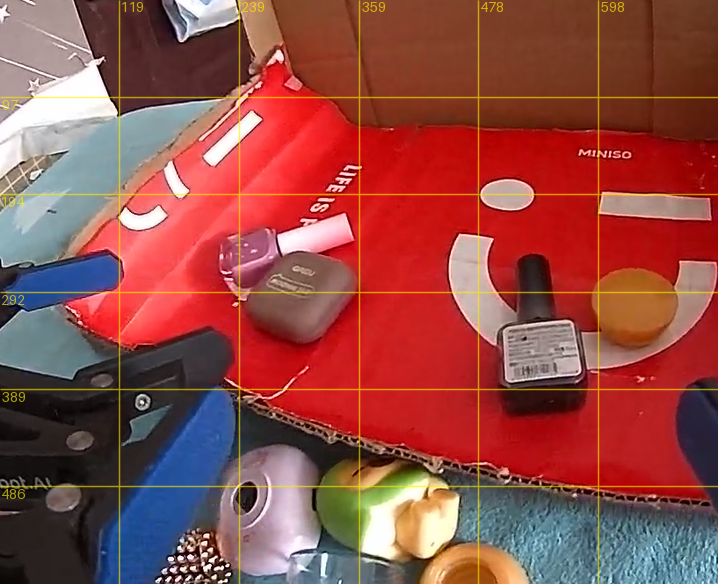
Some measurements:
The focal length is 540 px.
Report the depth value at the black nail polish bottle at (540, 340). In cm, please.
Roughly 20.3cm.
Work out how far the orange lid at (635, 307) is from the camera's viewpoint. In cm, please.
Roughly 20.3cm.
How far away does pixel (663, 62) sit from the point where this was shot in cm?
Roughly 26.8cm.
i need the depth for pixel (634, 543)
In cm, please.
Roughly 15.5cm.
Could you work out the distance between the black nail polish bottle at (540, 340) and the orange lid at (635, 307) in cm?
Roughly 4.6cm.
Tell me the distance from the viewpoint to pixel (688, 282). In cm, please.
Roughly 22.3cm.
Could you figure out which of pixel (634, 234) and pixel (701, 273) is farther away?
Pixel (634, 234).
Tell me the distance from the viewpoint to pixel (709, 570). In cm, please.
Roughly 13.7cm.
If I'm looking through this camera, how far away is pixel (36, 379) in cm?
Roughly 13.1cm.
